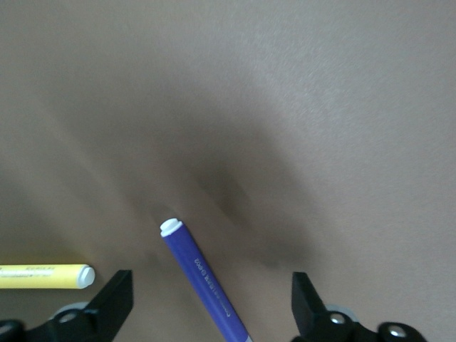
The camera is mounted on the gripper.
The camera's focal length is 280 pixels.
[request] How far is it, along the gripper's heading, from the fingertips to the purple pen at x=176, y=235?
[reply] 0.008 meters
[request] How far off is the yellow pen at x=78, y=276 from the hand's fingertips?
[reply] 0.092 meters
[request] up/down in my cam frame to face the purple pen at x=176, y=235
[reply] up
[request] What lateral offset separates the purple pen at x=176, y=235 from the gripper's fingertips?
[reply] left by 0.023 meters
